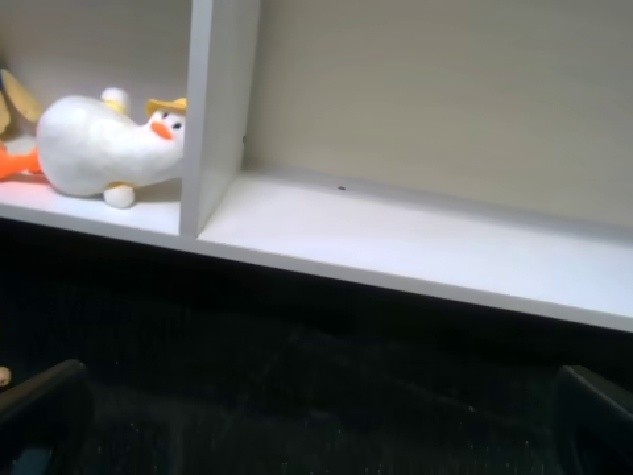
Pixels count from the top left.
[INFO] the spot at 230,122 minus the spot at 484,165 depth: -14 cm
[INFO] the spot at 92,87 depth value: 42 cm
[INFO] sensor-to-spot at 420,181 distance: 50 cm
